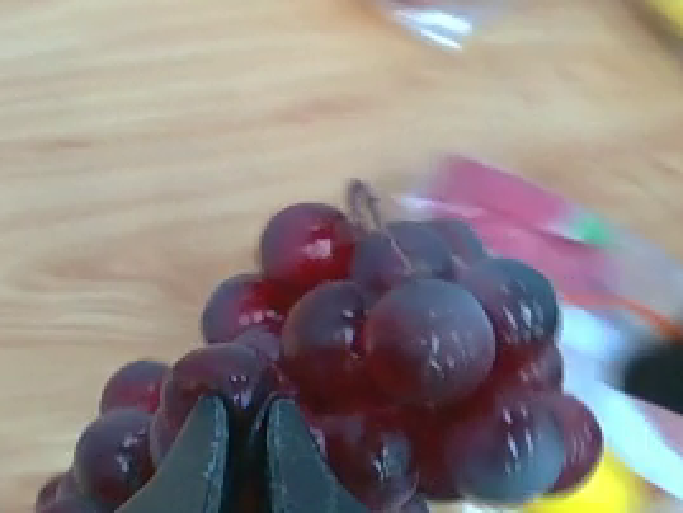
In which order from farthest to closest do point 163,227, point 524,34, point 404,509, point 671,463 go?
point 524,34, point 163,227, point 671,463, point 404,509

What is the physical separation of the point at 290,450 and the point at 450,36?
0.520 meters

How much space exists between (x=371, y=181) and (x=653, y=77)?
234 millimetres

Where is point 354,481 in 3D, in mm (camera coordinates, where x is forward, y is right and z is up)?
(144, 2, -33)

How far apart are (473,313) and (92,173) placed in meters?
0.376

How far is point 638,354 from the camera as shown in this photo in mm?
351

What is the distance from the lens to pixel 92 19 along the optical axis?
0.531 metres

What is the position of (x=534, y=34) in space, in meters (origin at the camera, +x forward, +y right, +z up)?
(0.648, 0.122, 0.141)

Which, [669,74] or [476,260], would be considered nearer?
[476,260]

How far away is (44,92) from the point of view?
19.78 inches

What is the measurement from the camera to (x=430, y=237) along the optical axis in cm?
16.7

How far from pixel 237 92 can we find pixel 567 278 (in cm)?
20.9

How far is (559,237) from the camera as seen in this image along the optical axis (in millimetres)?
461

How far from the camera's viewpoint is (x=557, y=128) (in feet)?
2.043

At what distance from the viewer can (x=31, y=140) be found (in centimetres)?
48.9

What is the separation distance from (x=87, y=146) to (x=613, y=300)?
266mm

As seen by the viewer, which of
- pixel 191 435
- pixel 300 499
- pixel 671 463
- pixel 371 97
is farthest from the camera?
pixel 371 97

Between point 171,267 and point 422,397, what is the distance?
35.5cm

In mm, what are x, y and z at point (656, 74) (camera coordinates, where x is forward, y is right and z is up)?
(675, 206, 119)

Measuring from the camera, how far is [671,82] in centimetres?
67.7

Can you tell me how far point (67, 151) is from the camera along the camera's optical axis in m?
0.495

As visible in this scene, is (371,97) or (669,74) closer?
(371,97)

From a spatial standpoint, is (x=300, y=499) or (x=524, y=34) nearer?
(x=300, y=499)
